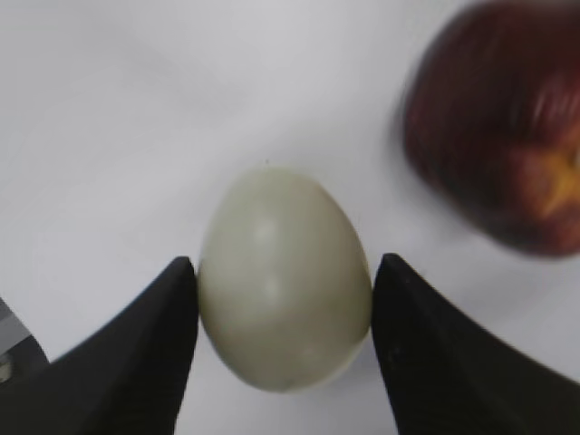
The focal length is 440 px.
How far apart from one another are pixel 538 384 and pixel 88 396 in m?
0.065

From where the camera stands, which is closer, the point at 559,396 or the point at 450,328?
the point at 559,396

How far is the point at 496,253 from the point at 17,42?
0.798ft

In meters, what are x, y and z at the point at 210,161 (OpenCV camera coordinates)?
(-0.038, -0.018, 0.207)

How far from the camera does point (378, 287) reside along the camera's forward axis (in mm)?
113

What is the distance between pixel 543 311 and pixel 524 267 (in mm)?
24

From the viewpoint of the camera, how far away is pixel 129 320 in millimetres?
86

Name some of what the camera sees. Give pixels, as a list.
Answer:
- dark red fruit [507, 154]
- egg [285, 282]

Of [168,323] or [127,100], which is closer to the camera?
[168,323]

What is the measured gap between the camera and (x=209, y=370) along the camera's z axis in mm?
232

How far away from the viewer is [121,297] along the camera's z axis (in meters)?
0.223

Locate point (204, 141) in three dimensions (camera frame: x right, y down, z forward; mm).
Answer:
(-40, -27, 205)

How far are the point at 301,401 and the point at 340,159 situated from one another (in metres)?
0.129

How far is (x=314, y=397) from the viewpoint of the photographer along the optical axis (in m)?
0.233

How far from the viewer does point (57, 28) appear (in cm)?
20.3

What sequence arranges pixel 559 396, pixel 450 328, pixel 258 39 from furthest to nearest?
pixel 258 39 > pixel 450 328 > pixel 559 396

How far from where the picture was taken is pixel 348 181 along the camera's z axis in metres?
0.204

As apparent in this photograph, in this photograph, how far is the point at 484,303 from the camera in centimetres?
21.6
